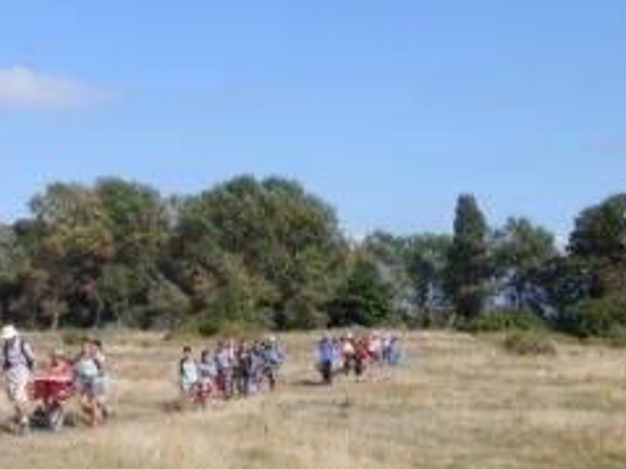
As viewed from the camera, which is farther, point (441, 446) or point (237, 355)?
point (237, 355)

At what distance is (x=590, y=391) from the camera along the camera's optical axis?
3500cm

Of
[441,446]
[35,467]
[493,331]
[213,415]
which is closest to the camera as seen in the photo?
[35,467]

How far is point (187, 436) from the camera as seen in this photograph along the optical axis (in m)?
21.5

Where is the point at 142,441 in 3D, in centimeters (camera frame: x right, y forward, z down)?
(-224, 2019, 274)

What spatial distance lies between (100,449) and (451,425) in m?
7.47

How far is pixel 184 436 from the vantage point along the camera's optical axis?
21438 millimetres

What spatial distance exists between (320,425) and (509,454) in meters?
4.47

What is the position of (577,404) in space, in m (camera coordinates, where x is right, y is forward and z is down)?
(5.16, 30.95, 3.36)

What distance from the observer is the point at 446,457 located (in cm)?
2060

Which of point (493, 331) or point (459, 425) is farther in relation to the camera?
point (493, 331)

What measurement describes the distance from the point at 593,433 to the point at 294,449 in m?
5.50

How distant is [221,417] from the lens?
25.3 meters

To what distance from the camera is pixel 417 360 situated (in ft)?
175

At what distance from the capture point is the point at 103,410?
88.4 ft

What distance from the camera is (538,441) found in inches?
902

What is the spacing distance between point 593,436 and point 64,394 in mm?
8194

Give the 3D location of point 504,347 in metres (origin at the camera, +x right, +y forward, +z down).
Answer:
(7.31, 60.38, 4.35)

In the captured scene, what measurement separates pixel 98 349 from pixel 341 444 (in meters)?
6.23

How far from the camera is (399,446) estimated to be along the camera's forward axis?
21601 millimetres

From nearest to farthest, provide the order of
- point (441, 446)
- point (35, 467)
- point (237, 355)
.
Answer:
1. point (35, 467)
2. point (441, 446)
3. point (237, 355)

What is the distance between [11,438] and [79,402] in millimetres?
5882

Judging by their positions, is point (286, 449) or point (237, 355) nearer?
point (286, 449)
